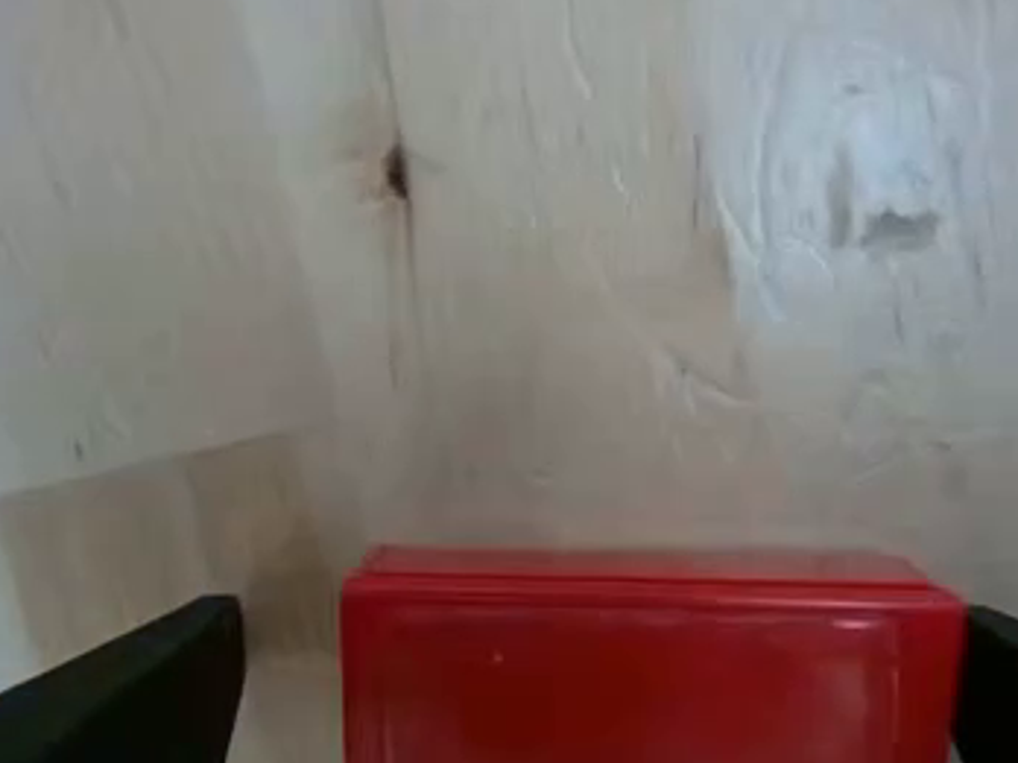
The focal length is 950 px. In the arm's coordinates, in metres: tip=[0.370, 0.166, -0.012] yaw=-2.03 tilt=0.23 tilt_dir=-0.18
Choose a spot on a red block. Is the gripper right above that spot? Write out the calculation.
Red block: at (650, 723)
Going straight down, the gripper lands at: (600, 639)
Offset right in the image ≈ 0.004 m
Offset up in the image ≈ -0.004 m
Image right, in the arm's axes = (cos(yaw), sin(yaw)) = (cos(-2.03), sin(-2.03)) = (-0.443, -0.896)
Image up, in the arm's axes = (-sin(yaw), cos(yaw)) = (0.896, -0.443)
Move = offset right · image right + offset up · image up = 0.004 · (-0.443, -0.896) + (-0.004) · (0.896, -0.443) = (-0.005, -0.002) m
Goal = tip + move = (0.370, 0.166) + (-0.005, -0.002) = (0.365, 0.164) m
Distance to move = √((-0.005)² + (-0.002)²) = 0.005 m
Lined up (within 0.02 m)? 0.005 < 0.02, so yes
